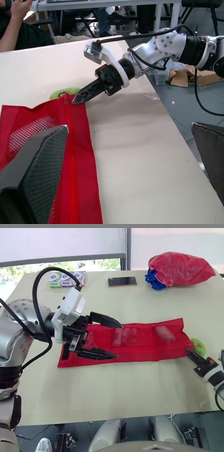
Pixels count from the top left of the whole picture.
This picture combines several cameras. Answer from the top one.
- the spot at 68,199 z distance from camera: 244 millimeters.
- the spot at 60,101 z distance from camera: 371 millimeters.
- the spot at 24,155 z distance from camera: 67 millimeters.
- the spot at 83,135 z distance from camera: 322 millimeters.
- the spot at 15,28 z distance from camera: 871 millimeters.
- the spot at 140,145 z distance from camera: 320 millimeters.
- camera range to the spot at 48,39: 1054 millimeters.
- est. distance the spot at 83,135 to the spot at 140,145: 101 millimeters.
